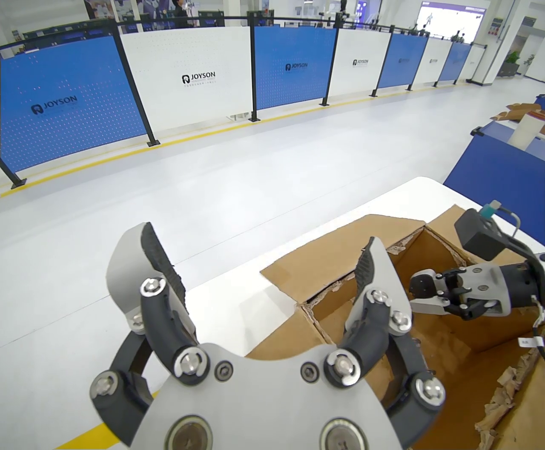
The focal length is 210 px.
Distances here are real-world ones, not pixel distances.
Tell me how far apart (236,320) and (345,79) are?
4348 millimetres

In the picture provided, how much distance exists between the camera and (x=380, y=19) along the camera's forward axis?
15.581ft

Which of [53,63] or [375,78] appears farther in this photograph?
[375,78]

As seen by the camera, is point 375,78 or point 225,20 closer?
point 225,20

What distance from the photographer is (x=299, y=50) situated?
2.675 m

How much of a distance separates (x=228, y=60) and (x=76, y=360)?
2975 millimetres

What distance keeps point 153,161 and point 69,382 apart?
1936mm

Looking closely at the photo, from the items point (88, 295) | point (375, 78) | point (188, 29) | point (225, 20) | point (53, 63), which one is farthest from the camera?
point (375, 78)

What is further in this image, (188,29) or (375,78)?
(375,78)

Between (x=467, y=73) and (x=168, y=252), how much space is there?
28.559ft

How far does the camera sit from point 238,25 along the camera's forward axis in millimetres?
2186

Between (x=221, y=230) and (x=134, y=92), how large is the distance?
71.49 inches

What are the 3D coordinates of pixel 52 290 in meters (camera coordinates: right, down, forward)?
(-1.275, 0.367, 1.132)

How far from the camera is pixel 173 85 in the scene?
83.73 inches

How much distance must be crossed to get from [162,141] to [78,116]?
81.4 cm

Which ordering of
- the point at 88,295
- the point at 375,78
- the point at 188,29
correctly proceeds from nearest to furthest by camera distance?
the point at 88,295 → the point at 188,29 → the point at 375,78

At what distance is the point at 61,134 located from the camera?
72.53 inches

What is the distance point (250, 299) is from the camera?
43.3 centimetres

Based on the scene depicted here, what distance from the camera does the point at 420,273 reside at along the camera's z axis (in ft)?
1.121

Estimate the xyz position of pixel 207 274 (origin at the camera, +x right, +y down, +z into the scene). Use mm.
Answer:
(-348, 274, 1233)

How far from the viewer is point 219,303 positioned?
1.396 ft

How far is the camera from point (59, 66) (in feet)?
5.111

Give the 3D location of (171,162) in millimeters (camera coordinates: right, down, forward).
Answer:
(-976, -702, 2114)
